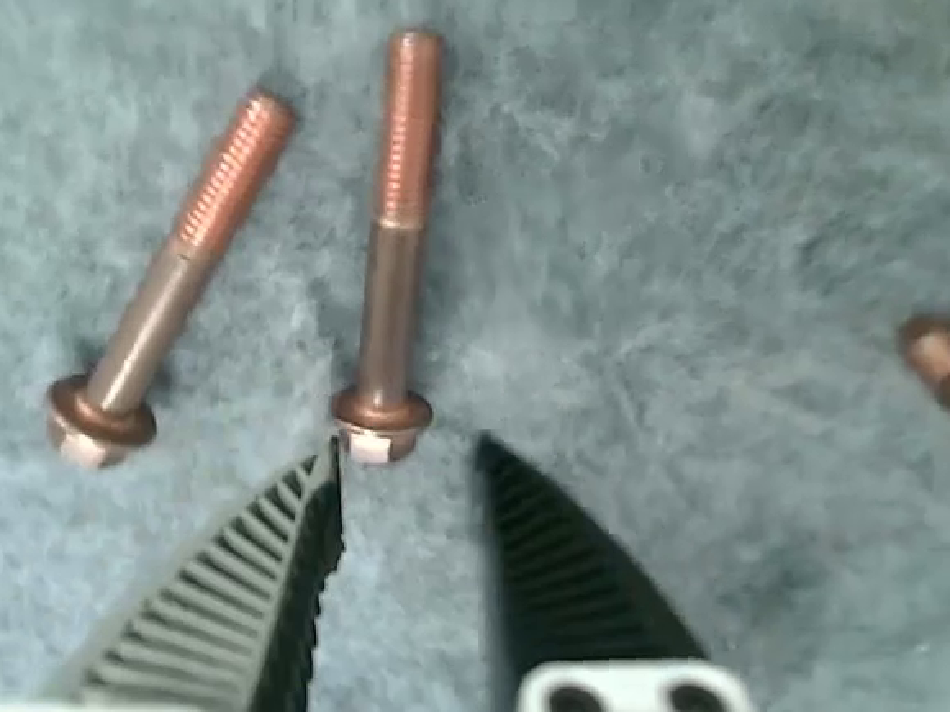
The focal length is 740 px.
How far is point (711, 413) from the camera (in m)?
0.147
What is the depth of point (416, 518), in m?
0.159
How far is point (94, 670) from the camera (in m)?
0.081
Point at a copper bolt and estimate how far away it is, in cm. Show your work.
Location: (387, 262)
Edges: (381, 464), (392, 38)
Span in the image = √((392 − 381)² + (464 − 38)²) = 426 px
Actual span ≈ 7.2 cm
Distance = focal length × actual span / span in the image = 740 × 7.2 / 426 = 12.5 cm
